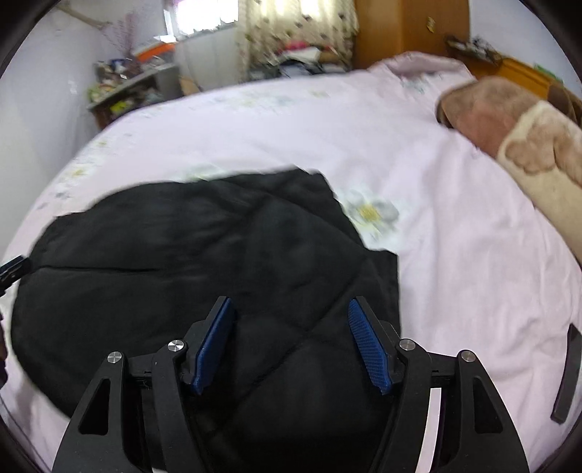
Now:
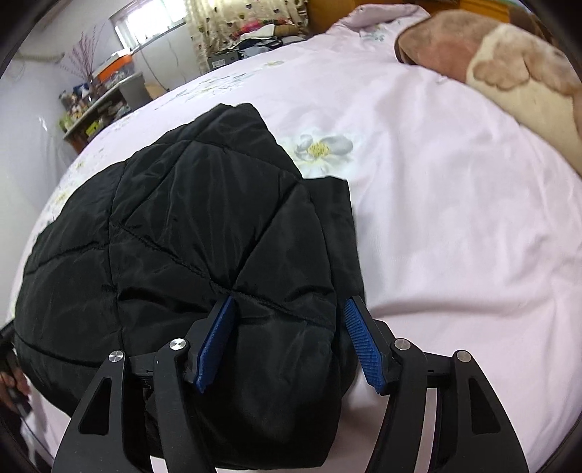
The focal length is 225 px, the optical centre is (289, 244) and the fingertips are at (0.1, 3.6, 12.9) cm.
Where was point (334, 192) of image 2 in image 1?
[388, 266]
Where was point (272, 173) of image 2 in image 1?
[345, 241]
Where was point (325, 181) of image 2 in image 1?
[382, 254]
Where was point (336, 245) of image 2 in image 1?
[389, 315]
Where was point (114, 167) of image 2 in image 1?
[169, 187]
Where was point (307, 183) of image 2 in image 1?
[371, 256]
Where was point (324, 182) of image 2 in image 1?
[382, 255]
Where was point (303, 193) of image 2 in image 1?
[370, 266]
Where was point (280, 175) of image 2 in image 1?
[351, 244]
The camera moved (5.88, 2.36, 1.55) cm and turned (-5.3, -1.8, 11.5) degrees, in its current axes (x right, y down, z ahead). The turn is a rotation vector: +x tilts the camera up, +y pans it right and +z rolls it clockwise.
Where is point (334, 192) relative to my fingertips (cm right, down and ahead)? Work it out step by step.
Same point in image 1: (388, 266)
Lens distortion: too large to triangulate
Estimated depth ≈ 15.7 cm
Right of the camera = (x − centre x) × depth / focal length = (334 − 289) × 15.7 / 225 = 3.1 cm
Down from the camera = (y − centre y) × depth / focal length = (192 − 244) × 15.7 / 225 = -3.6 cm
From the fingertips = (right, down, depth) − fingertips = (3.1, -3.6, 15.7) − (0.1, 3.6, 12.9) = (3.0, -7.2, 2.8) cm
Between the fingers? no
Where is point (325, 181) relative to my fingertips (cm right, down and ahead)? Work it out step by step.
Same point in image 1: (382, 254)
Lens distortion: too large to triangulate
Estimated depth ≈ 16.0 cm
Right of the camera = (x − centre x) × depth / focal length = (325 − 289) × 16.0 / 225 = 2.6 cm
Down from the camera = (y − centre y) × depth / focal length = (181 − 244) × 16.0 / 225 = -4.5 cm
From the fingertips = (right, down, depth) − fingertips = (2.6, -4.5, 16.0) − (0.1, 3.6, 12.9) = (2.5, -8.1, 3.1) cm
Between the fingers? no
